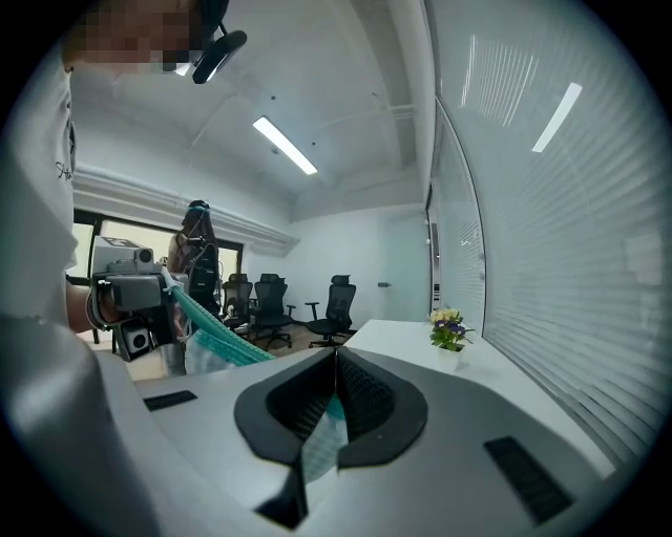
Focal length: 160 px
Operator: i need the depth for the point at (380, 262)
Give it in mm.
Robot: approximately 2813 mm
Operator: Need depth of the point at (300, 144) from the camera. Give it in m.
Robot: approximately 2.325 m
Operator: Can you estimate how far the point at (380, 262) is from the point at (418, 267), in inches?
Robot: approximately 26.3 in
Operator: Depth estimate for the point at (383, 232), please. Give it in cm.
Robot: approximately 283.6 cm
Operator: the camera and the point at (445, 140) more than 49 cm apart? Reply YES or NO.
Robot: YES
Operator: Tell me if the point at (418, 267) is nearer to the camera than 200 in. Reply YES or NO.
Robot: YES
